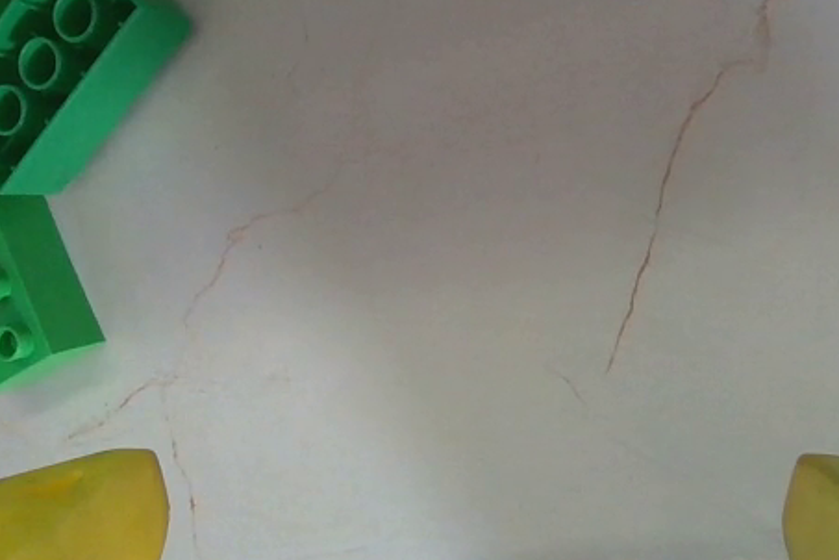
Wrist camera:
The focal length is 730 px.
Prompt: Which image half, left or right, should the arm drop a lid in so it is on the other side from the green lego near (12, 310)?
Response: right

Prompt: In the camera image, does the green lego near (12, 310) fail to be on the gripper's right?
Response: yes

